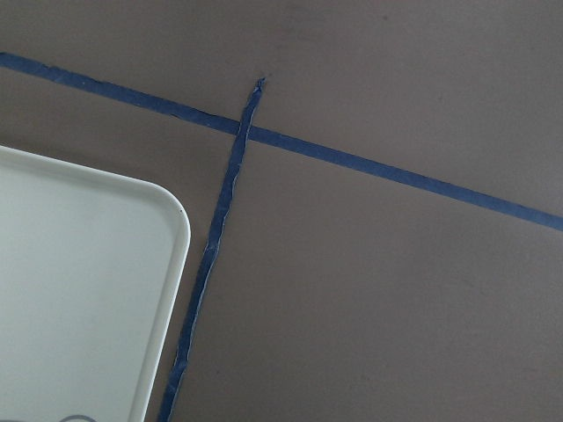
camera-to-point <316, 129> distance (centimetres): 29.2
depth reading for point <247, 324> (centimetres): 28.2
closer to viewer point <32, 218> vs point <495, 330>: point <32, 218>
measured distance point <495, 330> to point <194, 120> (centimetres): 27.0
